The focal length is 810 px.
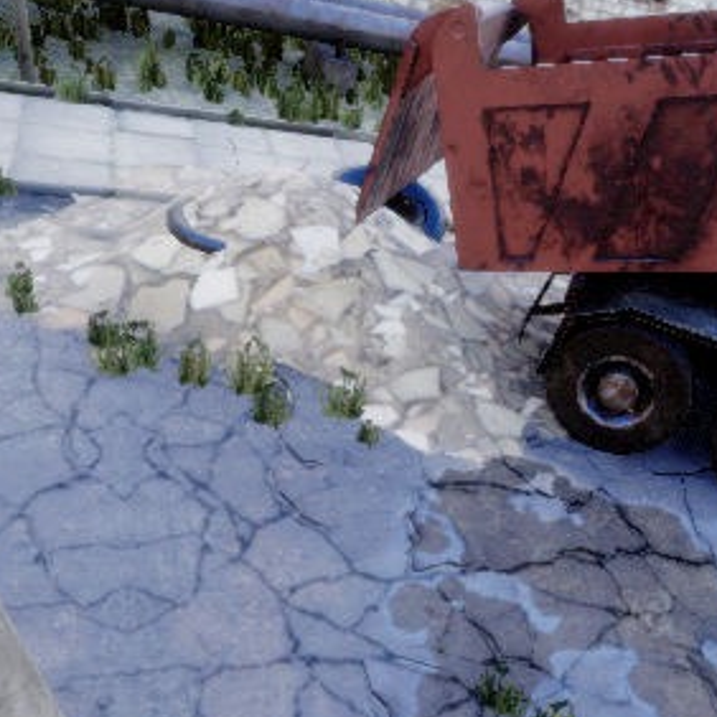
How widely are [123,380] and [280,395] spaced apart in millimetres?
1255

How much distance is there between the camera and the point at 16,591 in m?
5.21

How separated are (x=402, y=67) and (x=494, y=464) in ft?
10.1

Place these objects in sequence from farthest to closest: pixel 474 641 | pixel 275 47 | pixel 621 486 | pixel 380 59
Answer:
1. pixel 380 59
2. pixel 275 47
3. pixel 621 486
4. pixel 474 641

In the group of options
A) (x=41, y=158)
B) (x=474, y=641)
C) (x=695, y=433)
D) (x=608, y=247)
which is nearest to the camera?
(x=474, y=641)

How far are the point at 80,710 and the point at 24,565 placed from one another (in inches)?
46.8

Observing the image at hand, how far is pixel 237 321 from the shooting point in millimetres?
7791

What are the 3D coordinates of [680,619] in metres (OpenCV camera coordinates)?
(2.42, 1.95, 5.58)

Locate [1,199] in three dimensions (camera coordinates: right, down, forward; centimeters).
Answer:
(-355, -149, 969)

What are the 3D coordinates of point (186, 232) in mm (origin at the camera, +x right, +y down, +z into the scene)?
(-1469, -1050, 8174)

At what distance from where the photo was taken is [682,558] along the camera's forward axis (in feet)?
20.1

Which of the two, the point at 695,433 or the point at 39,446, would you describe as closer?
the point at 39,446

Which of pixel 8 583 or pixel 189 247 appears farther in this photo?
pixel 189 247

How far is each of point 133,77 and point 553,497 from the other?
33.4ft

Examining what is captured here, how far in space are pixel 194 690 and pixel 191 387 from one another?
3088mm

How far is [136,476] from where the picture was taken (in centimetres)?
624

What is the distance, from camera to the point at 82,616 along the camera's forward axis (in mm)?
5088

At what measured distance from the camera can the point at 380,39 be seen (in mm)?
14889

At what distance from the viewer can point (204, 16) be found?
47.2 feet

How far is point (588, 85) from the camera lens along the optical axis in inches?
232

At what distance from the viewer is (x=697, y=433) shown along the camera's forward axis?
7.74 meters

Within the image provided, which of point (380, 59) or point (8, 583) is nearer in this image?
point (8, 583)

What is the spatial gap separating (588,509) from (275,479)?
255 cm
